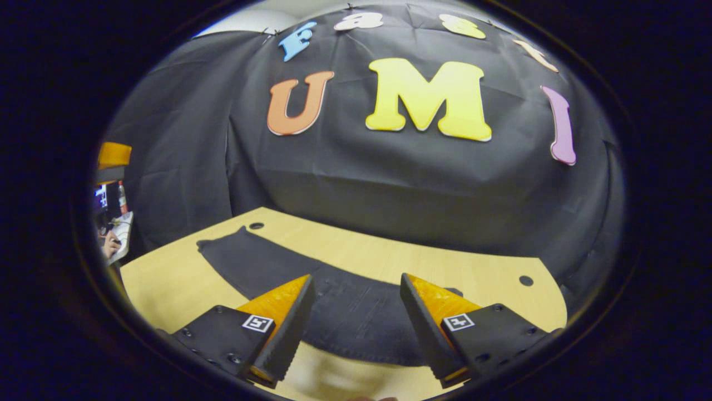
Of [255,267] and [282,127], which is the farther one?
[282,127]

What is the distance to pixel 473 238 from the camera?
48.2 cm

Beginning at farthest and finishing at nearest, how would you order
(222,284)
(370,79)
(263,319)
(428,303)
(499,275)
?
(370,79), (499,275), (222,284), (428,303), (263,319)

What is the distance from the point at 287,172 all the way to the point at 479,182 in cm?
66.7

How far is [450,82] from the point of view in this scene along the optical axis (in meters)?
0.35

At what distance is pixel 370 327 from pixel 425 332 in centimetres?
20.7

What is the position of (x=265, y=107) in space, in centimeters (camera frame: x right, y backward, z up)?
(-42.4, -63.0, 51.0)

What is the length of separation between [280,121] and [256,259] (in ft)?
1.97

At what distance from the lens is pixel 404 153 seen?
1.573ft

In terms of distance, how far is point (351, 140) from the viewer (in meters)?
0.53

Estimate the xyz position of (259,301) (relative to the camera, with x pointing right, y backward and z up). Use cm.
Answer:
(-6.5, -8.9, -7.3)

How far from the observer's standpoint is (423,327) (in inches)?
2.96

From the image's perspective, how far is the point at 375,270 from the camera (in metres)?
0.41

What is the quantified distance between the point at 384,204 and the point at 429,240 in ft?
0.68

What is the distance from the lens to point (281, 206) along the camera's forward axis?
74.4cm

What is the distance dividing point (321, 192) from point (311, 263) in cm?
30.8

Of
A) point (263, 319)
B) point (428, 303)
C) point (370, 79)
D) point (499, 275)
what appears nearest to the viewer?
point (263, 319)

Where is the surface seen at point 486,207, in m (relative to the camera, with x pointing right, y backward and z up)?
(0.387, -0.428, -0.009)

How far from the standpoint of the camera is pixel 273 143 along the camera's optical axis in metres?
0.65

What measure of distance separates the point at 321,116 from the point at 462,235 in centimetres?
66.3

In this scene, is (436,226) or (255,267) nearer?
(255,267)

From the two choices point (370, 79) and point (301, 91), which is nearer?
point (370, 79)

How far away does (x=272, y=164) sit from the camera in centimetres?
67.2
